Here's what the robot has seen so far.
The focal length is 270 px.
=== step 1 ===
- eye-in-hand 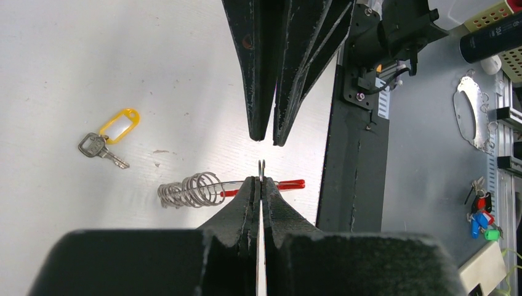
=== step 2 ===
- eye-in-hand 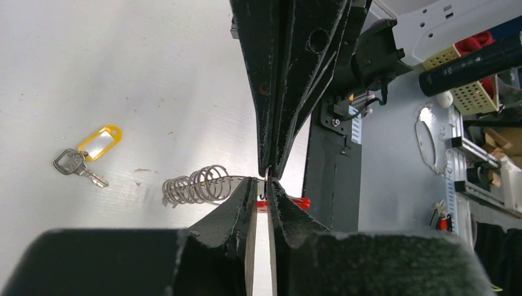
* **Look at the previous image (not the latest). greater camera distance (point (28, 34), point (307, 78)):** point (28, 34)
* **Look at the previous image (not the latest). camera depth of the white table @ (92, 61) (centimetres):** 29.6
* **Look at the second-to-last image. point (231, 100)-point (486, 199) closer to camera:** point (231, 100)
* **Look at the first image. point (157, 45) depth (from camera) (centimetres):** 32.8
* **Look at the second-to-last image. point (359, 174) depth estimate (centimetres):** 44.2
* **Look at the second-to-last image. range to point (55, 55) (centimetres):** 28.1
